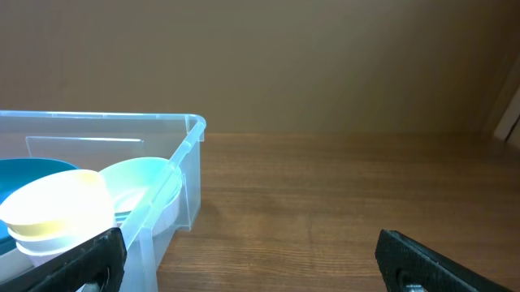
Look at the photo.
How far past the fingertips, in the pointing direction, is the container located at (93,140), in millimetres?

Around 284 millimetres.

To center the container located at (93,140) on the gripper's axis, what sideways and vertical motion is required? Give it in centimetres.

24.7 centimetres left, 8.5 centimetres down.

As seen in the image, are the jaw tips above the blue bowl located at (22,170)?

No.

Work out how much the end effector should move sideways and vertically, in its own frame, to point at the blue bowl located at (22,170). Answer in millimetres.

346 millimetres left, 122 millimetres down.

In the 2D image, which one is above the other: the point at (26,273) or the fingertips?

The fingertips.

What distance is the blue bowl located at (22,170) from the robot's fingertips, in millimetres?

Around 449 millimetres.

